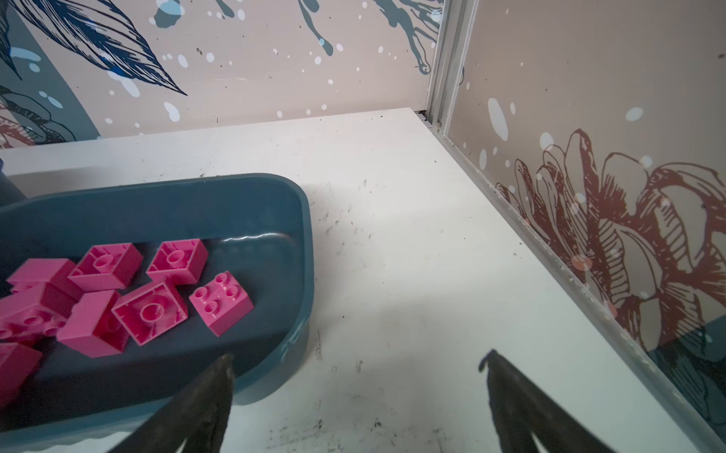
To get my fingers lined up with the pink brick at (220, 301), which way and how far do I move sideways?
For the pink brick at (220, 301): 10.5 centimetres left.
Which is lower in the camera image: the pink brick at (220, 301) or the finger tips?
The finger tips are lower in the camera image.
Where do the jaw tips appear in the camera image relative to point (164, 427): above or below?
The jaw tips appear above point (164, 427) in the camera image.
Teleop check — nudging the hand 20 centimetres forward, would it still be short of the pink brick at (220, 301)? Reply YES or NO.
NO
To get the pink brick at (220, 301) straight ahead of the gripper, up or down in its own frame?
You'd move down.
